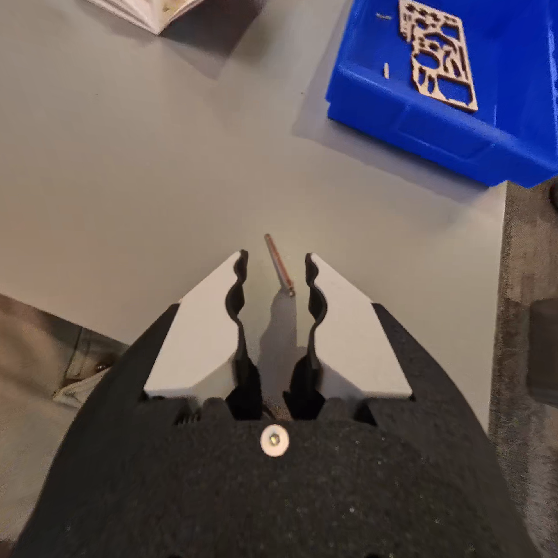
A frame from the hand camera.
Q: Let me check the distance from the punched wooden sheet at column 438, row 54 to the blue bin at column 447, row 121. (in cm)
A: They're about 18cm apart.
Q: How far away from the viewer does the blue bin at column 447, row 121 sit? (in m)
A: I'd say 0.18m.
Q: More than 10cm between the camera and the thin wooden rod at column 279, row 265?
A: Yes.
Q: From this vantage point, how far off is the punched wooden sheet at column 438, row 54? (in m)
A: Somewhere near 0.28m.
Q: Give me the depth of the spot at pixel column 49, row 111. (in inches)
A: Roughly 7in.
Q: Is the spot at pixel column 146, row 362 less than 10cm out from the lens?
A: Yes.
